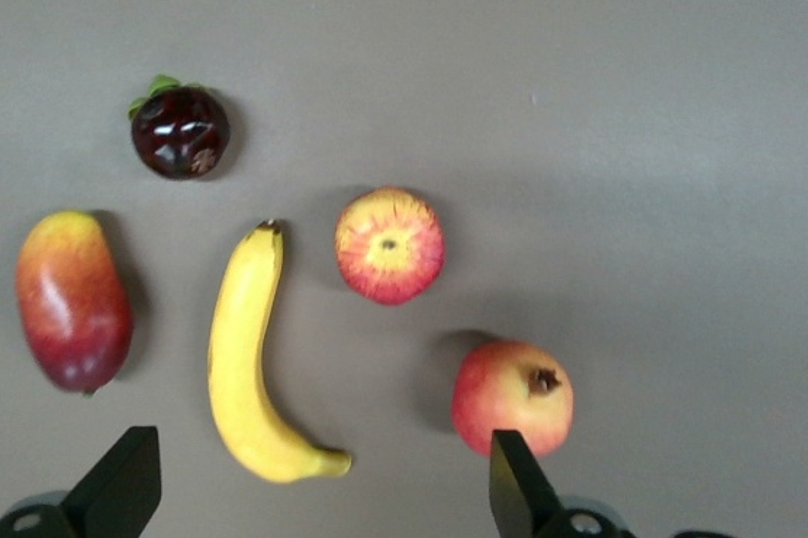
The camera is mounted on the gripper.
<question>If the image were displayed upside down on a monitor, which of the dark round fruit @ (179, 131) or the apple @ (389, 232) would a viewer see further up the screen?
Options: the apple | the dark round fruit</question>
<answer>the apple</answer>
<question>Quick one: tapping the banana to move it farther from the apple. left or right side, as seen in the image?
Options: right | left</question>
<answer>right</answer>
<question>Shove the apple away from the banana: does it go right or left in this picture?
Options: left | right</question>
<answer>right</answer>
